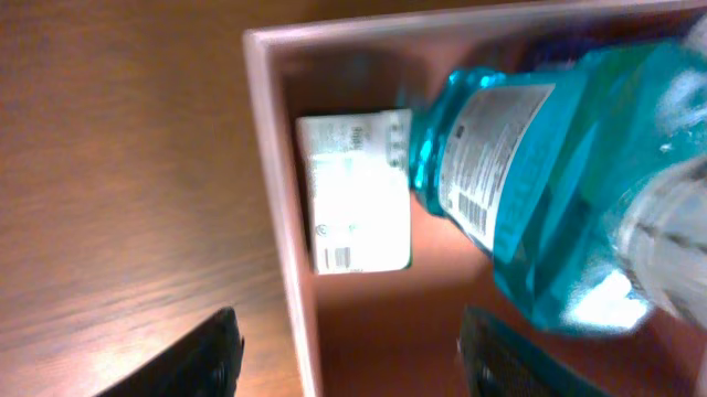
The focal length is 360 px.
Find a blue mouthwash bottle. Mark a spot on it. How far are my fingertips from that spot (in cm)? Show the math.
Where the fingertips would meet: at (351, 326), depth ~ 9.5 cm
Blue mouthwash bottle: at (548, 149), depth ~ 9.8 cm
Forward = object depth - fingertip depth = 9.8 - 9.5 = 0.3 cm
Right of the fingertips ~ 5.4 cm
Down from the fingertips ~ -4.7 cm
Straight-line distance = sqrt(forward**2 + right**2 + down**2) = sqrt(0.3**2 + 5.4**2 + (-4.7)**2) = 7.2 cm
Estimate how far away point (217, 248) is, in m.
0.21
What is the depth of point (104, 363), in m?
0.23
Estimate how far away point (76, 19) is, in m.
0.17
